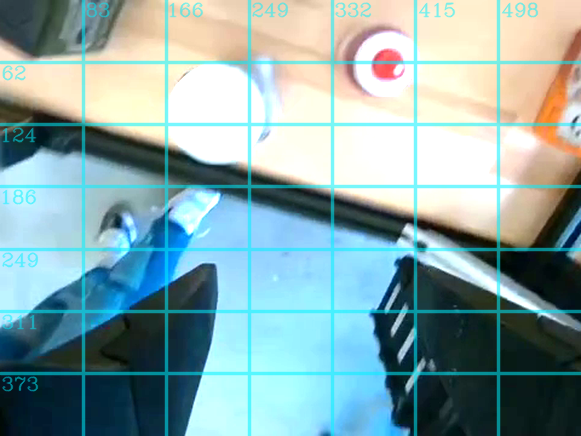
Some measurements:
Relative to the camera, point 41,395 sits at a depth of 4 cm.
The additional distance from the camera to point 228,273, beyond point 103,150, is 102 cm.
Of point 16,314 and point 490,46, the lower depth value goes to point 490,46.
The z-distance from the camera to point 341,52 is 27 cm.
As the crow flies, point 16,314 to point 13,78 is 154 cm.
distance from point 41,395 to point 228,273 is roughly 131 cm
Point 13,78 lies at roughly 29 cm from the camera.
